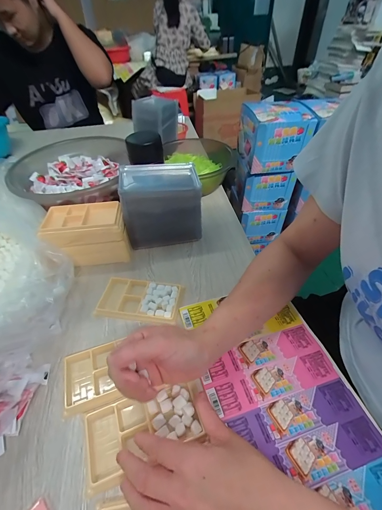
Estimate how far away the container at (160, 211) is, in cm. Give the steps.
Opposite edges: (161, 164), (161, 246)
Real size ≈ 15.8 cm
Size in the image = 246 − 164 = 82 px
Focal length ≈ 250 px
Distance from the camera = focal length × real size ÷ size in the image = 250 × 15.8 ÷ 82 = 48.2 cm
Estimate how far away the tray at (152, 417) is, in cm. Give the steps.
Opposite edges: (85, 439), (202, 389)
Real size ≈ 14.7 cm
Size in the image = √((202 − 85)² + (439 − 389)²) = 127 px
Distance from the camera = focal length × real size ÷ size in the image = 250 × 14.7 ÷ 127 = 28.9 cm
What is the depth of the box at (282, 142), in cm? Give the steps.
Opposite edges: (238, 132), (314, 132)
Real size ≈ 20.8 cm
Size in the image = 314 − 238 = 76 px
Distance from the camera = focal length × real size ÷ size in the image = 250 × 20.8 ÷ 76 = 68.4 cm
